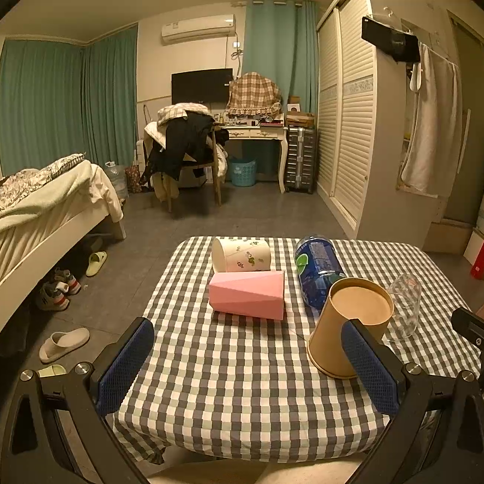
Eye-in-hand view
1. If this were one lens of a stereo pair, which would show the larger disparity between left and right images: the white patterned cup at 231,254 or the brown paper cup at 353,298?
the brown paper cup
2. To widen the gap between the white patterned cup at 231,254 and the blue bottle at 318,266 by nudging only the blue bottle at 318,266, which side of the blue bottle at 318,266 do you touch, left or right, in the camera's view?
left
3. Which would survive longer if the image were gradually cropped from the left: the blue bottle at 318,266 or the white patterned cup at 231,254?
the blue bottle
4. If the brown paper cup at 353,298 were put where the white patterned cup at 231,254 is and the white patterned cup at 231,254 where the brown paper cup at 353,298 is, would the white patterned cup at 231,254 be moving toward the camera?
yes
